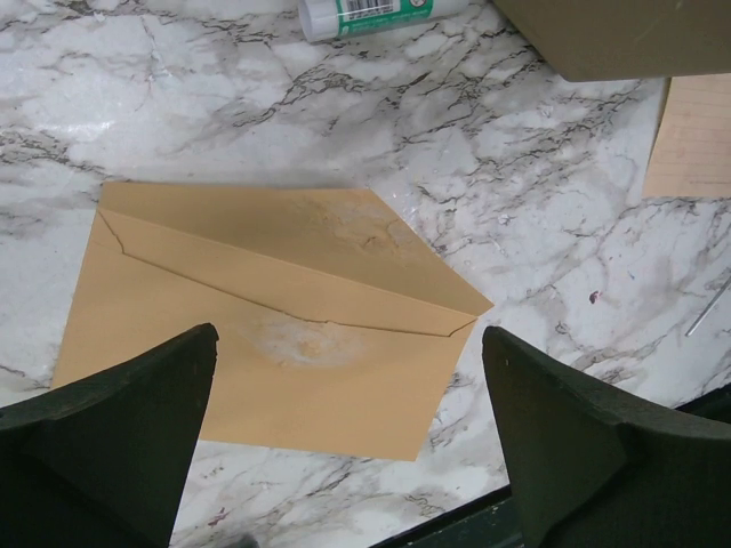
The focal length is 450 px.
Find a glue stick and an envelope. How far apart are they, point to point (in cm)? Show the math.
Glue stick: pixel (326, 19), depth ≈ 19.4 cm
Envelope: pixel (344, 322), depth ≈ 25.7 cm
Offset in the image plane ≈ 13.8 cm
Depth offset = 25.7 - 19.4 = 6.3 cm
Distance = sqrt(offset in the image plane^2 + depth offset^2) = sqrt(13.8^2 + 6.3^2) = 15.2 cm
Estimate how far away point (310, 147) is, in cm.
22.5
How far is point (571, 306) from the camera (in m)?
0.32
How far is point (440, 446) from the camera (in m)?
0.32
